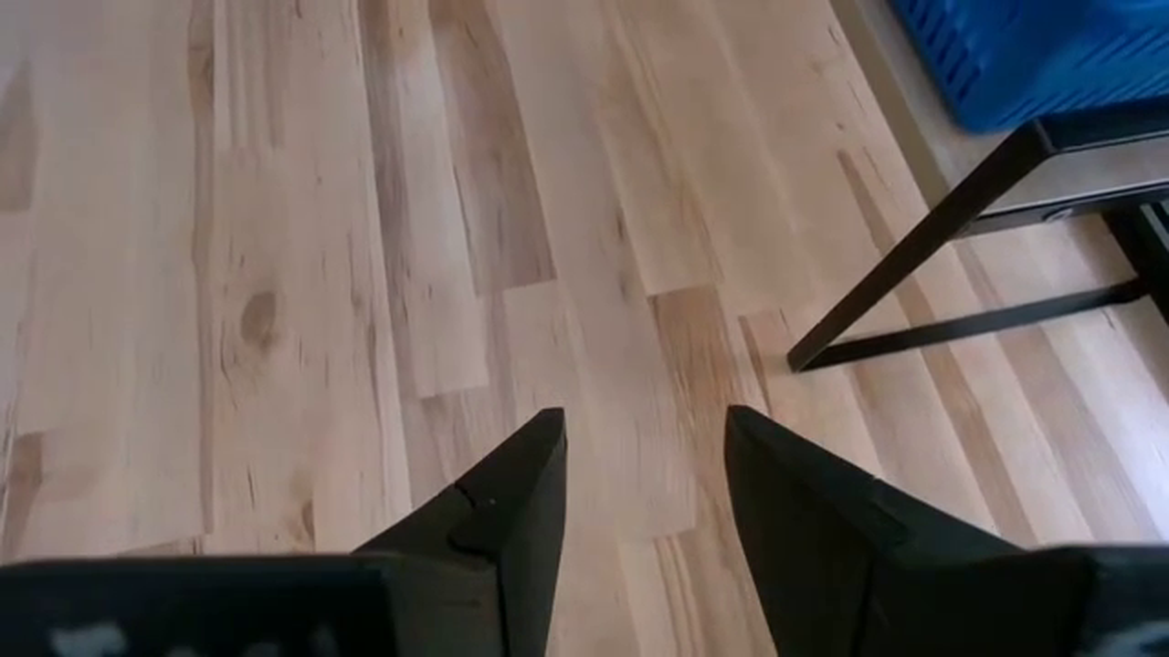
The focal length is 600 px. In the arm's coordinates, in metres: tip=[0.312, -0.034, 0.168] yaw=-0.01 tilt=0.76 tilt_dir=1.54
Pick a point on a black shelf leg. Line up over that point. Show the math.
Black shelf leg: at (914, 256)
Where the gripper would land: (612, 523)
Offset right in the image ≈ 0.092 m
Offset up in the image ≈ 0.071 m
Image right, in the arm's axes = (cos(yaw), sin(yaw)) = (cos(-0.01), sin(-0.01)) = (1.000, -0.010)
Image up, in the arm's axes = (-sin(yaw), cos(yaw)) = (0.010, 1.000)
Move = offset right × image right + offset up × image up = 0.092 × (1.000, -0.010) + 0.071 × (0.010, 1.000) = (0.093, 0.070) m
Target = tip + move = (0.312, -0.034) + (0.093, 0.070) = (0.405, 0.036) m
Length of the move = √(0.093² + 0.070²) = 0.116 m
Lined up before moving (within 0.02 m)? 0.116 ≥ 0.02, so no
